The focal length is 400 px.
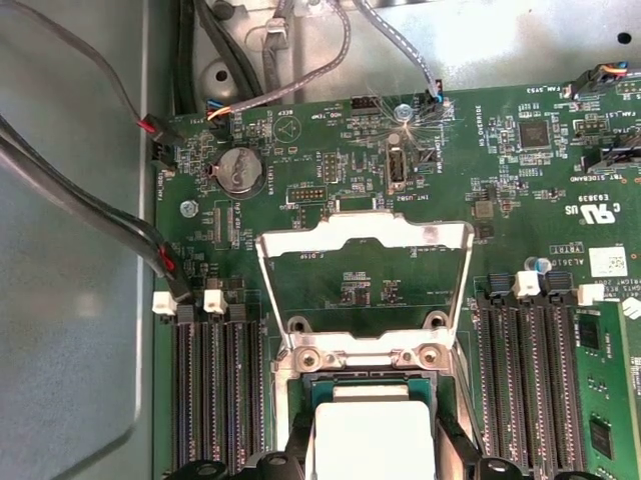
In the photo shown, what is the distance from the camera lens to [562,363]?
14.7 centimetres

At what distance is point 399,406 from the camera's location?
147 mm

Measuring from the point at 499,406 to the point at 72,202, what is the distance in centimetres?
15.8

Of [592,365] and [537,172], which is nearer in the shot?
[592,365]

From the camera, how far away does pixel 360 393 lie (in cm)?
15.1

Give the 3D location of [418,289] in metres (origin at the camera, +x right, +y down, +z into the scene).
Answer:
(0.039, 0.018, 0.160)

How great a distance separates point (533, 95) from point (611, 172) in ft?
0.143

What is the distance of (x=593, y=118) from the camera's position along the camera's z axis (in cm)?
16.0

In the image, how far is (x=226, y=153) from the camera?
16.7 centimetres

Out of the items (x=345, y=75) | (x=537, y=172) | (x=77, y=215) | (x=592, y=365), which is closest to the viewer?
(x=77, y=215)

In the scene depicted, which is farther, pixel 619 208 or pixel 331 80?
pixel 331 80

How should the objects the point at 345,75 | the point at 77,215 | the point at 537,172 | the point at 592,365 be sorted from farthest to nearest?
the point at 345,75
the point at 537,172
the point at 592,365
the point at 77,215

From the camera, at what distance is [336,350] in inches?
6.07

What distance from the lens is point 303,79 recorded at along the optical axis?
15.4cm

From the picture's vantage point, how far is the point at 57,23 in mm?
124

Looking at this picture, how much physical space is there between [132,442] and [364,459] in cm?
9.0

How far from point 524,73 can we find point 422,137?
2.45 inches

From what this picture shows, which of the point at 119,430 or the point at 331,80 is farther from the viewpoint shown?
the point at 331,80

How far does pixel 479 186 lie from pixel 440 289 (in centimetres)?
4.5

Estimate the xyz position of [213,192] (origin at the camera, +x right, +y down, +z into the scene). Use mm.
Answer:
(-47, -22, 174)

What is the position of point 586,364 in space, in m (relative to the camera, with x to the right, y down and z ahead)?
(0.094, 0.043, 0.139)

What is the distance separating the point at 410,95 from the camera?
0.167 m

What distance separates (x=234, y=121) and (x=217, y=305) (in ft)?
0.270
